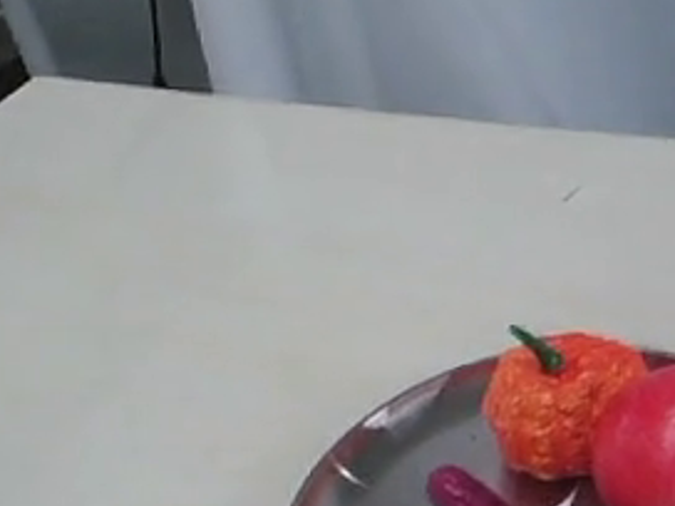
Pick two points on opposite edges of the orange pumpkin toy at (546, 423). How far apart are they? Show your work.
Real span ≈ 7.6 cm
Opposite edges: (525, 473), (587, 332)
Span in the image = √((587 - 525)² + (473 - 332)²) = 154 px
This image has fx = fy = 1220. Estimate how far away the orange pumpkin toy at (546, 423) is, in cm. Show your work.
Depth = focal length × real span / span in the image = 1220 × 7.6 / 154 = 60.2 cm
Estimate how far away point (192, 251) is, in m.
0.84
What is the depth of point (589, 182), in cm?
79.0
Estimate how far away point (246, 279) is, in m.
0.80
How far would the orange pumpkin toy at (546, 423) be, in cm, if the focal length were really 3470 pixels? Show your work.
Depth = focal length × real span / span in the image = 3470 × 7.6 / 154 = 171.2 cm
